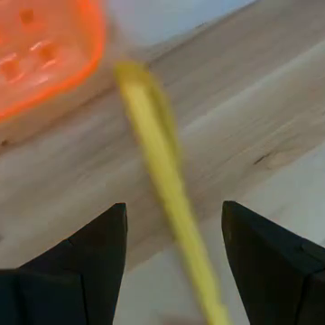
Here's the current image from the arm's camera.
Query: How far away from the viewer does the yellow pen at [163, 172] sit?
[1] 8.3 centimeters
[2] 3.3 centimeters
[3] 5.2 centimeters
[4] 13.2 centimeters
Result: [4] 13.2 centimeters
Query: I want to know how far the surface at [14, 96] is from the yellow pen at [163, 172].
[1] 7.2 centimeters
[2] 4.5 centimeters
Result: [1] 7.2 centimeters
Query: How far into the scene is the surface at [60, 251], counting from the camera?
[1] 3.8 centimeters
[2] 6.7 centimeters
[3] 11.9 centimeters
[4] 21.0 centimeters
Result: [2] 6.7 centimeters
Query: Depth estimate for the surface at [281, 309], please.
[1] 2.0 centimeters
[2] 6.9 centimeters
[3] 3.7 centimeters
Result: [2] 6.9 centimeters
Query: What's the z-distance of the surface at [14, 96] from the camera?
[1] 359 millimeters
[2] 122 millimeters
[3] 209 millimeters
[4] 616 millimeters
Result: [2] 122 millimeters
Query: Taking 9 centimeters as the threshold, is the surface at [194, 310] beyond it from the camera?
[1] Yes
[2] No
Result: [1] Yes
